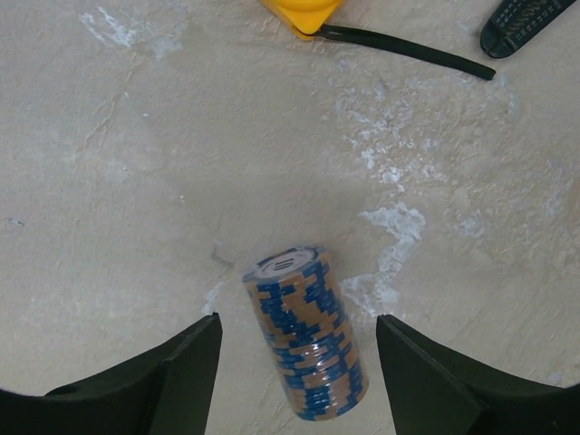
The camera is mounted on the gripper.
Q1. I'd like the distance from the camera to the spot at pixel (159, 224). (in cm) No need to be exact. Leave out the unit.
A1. 19

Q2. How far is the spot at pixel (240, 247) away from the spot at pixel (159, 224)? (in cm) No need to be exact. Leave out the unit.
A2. 4

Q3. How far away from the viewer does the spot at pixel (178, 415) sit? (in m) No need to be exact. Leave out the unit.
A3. 0.09

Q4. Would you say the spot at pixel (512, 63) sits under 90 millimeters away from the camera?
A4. No

